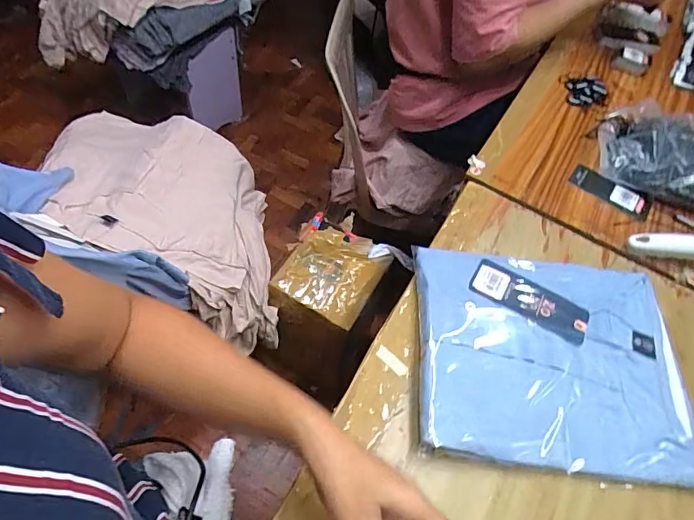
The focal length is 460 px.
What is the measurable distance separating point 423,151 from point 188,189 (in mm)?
503

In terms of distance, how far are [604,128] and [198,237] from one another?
0.720 metres

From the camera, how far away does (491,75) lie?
2.847ft

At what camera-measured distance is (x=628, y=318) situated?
1.546 feet

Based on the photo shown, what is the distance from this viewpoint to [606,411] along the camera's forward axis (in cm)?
42.0

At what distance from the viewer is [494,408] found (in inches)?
16.11

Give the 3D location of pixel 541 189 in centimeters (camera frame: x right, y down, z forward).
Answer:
(26.2, -9.6, 61.5)

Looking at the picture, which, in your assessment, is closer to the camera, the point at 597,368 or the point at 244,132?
the point at 597,368

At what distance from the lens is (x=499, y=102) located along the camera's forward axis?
0.853m

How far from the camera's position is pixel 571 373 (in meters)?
0.432

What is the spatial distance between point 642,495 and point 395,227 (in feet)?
2.726

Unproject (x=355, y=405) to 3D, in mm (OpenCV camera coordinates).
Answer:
(8, 133, 418)

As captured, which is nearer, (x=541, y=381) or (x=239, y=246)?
(x=541, y=381)

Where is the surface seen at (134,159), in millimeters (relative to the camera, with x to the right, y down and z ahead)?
(-435, -206, 936)

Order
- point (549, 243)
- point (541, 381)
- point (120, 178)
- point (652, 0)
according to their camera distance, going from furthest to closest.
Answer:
point (120, 178) → point (652, 0) → point (549, 243) → point (541, 381)

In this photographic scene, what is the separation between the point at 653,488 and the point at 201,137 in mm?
963

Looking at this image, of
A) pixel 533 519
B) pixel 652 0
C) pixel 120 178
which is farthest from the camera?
pixel 120 178

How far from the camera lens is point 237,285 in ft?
3.024

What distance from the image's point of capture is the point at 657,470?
1.320 feet

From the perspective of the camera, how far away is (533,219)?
0.560 m

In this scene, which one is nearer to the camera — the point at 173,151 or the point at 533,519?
the point at 533,519

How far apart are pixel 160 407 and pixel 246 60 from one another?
174.3 cm

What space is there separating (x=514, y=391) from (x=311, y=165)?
1.470 metres
